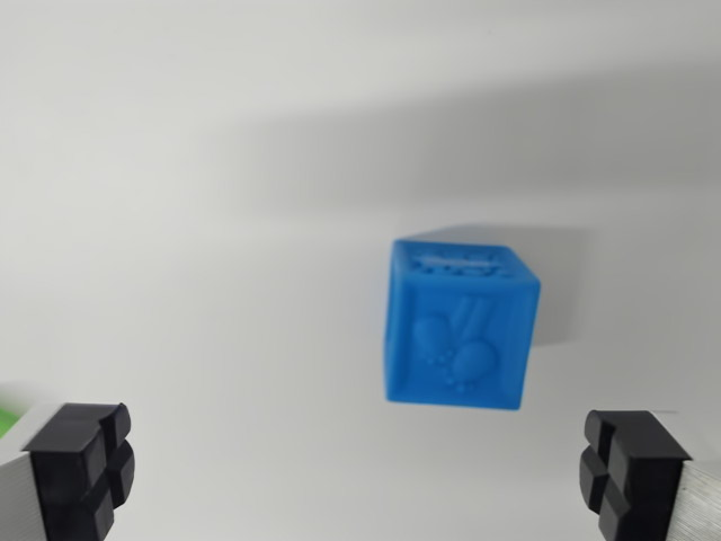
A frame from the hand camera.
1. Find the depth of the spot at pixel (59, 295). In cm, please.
Roughly 26.9 cm
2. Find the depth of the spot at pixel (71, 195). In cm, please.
Roughly 25.5 cm
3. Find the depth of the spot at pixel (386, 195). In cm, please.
Roughly 25.5 cm
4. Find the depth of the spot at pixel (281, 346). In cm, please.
Roughly 27.6 cm
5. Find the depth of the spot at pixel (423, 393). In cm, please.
Roughly 22.5 cm
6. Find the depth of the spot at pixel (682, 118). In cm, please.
Roughly 24.6 cm
